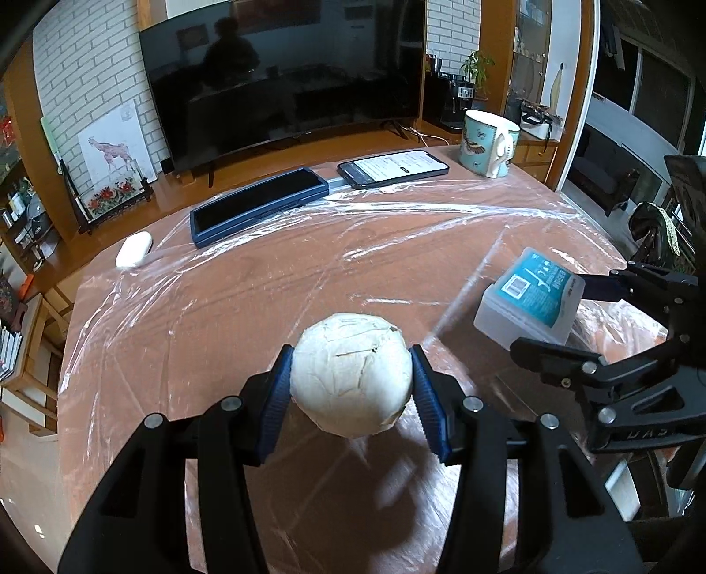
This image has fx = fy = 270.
With the white crumpled paper ball at (351, 373) set to zero depth, the spot at (468, 118) sits at 19 centimetres.
The box at (530, 300) is at a depth of 12 centimetres.
The estimated distance from the box at (530, 300) to the white crumpled paper ball at (351, 373) is 10 centimetres.
The spot at (542, 349) has a depth from the camera of 10 centimetres.
The z-distance from the camera to the spot at (123, 250) is 23 centimetres.
The distance from the camera to the spot at (366, 236) is 25 centimetres.
